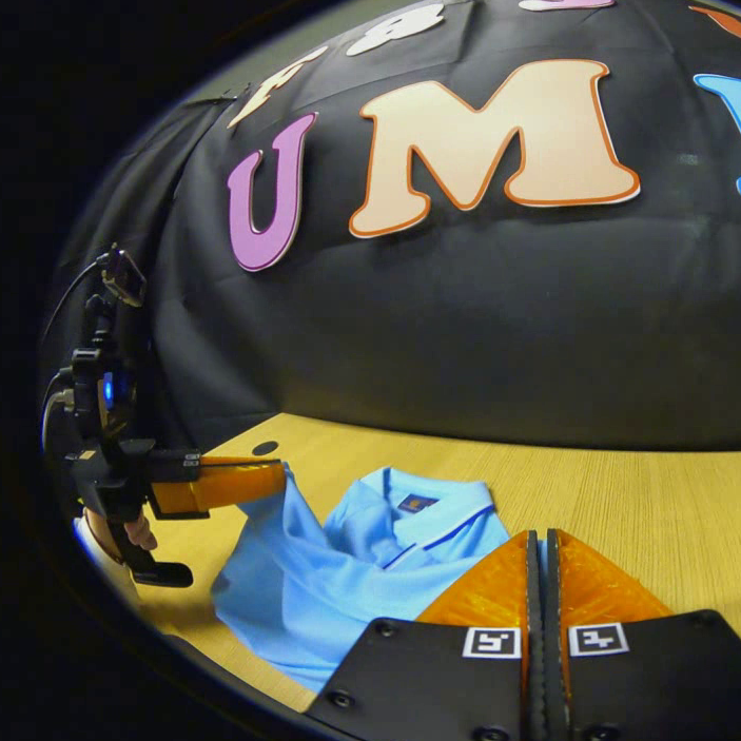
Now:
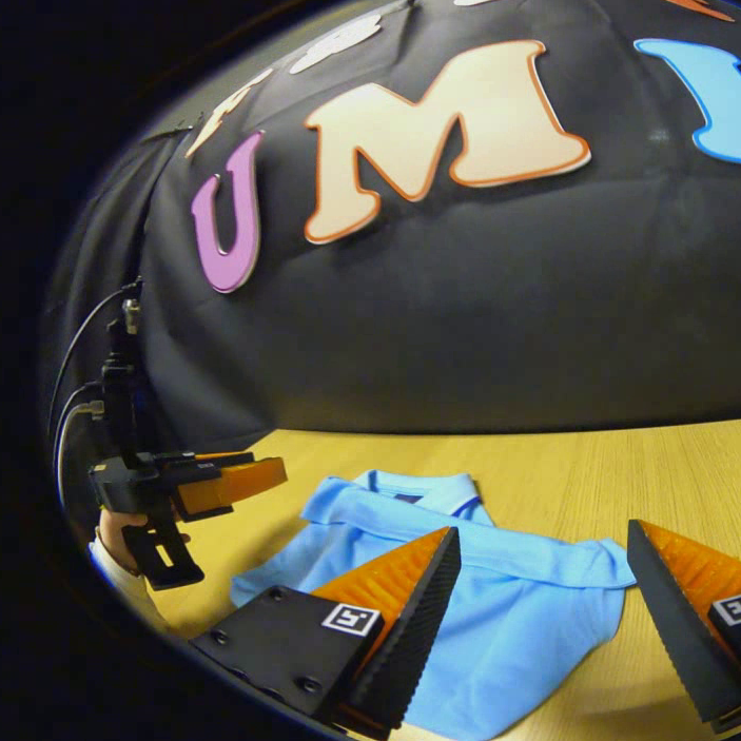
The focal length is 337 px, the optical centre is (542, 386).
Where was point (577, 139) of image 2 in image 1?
[629, 172]
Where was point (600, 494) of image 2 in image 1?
[608, 511]
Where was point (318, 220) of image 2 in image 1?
[364, 214]
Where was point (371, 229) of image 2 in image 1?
[417, 231]
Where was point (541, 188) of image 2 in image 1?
[589, 216]
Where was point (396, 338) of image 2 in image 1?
[426, 342]
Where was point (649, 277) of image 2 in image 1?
[677, 313]
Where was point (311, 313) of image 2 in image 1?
[340, 305]
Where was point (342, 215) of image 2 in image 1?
[389, 213]
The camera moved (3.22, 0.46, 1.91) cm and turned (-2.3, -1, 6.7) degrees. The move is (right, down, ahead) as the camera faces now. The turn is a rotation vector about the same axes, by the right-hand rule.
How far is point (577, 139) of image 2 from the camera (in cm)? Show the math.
In image 1: (629, 172)
Lens distortion: too large to triangulate
Depth ≈ 25.9 cm
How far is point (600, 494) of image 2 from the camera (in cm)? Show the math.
In image 1: (608, 511)
Lens distortion: too large to triangulate
Depth ≈ 29.4 cm
